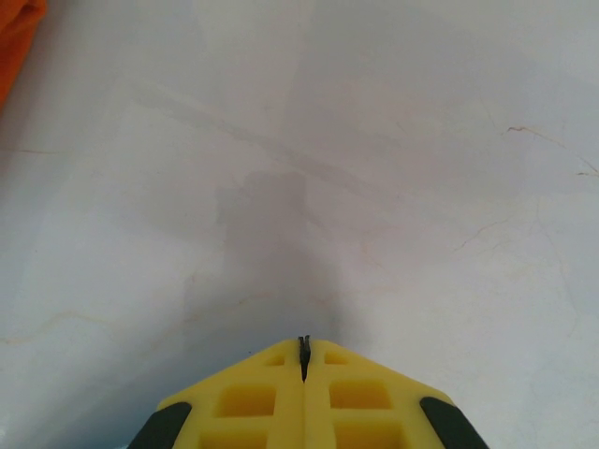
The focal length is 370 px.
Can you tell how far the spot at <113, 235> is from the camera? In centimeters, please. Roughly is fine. 12 centimeters
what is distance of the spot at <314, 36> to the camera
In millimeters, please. 122 millimeters
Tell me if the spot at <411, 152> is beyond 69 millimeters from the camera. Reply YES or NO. YES
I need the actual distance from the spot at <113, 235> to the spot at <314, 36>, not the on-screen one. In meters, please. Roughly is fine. 0.09 meters
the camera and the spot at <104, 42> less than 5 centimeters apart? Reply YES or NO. NO
